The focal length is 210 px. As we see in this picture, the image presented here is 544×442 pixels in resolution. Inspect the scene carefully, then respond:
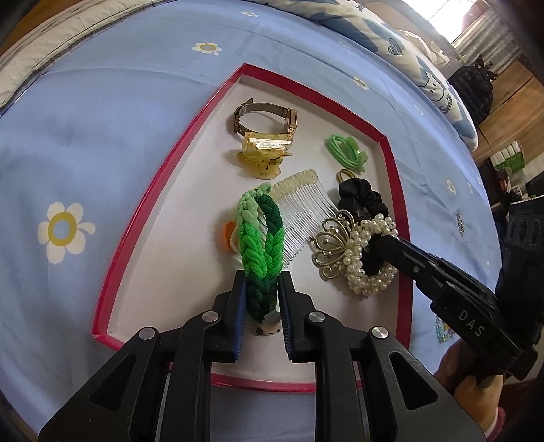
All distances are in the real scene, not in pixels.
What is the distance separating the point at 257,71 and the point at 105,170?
7.83 inches

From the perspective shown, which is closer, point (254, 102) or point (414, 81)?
point (254, 102)

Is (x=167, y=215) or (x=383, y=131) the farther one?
(x=383, y=131)

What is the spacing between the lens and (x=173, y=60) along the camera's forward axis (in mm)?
194

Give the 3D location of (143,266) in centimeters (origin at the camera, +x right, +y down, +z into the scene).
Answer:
(-7.1, 2.6, 11.1)

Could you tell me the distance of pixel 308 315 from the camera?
7.8 centimetres

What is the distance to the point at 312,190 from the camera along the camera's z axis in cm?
16.1

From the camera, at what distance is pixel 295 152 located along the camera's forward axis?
195 millimetres

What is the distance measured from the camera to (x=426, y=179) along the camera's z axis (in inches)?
11.63

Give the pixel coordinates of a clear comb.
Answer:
(299, 211)

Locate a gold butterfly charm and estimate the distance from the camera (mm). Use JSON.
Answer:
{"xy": [331, 245], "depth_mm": 152}

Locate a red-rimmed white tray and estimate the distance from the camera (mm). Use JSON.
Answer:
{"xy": [153, 190], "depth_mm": 107}

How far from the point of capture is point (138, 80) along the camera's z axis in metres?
0.166

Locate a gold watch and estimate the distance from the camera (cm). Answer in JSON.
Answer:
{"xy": [265, 115], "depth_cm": 20.2}

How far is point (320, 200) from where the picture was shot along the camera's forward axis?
16.1cm

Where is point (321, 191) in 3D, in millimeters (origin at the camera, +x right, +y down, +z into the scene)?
(48, -26, 164)

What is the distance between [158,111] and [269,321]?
0.196 m

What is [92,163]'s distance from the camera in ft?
0.398

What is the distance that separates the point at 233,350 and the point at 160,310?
0.064 m

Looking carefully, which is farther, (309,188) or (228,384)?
(309,188)

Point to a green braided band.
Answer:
[261, 238]

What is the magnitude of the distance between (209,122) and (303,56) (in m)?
0.295

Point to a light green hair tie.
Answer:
[345,149]
